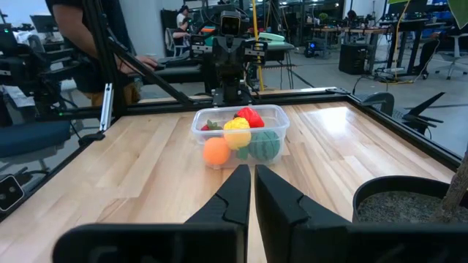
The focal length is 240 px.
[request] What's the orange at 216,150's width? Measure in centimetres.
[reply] 4.8 cm.
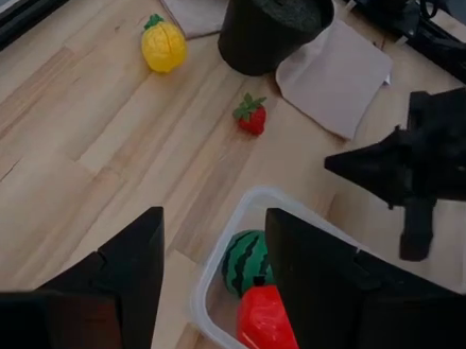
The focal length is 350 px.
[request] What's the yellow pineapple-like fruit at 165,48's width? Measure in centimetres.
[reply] 5.2 cm.
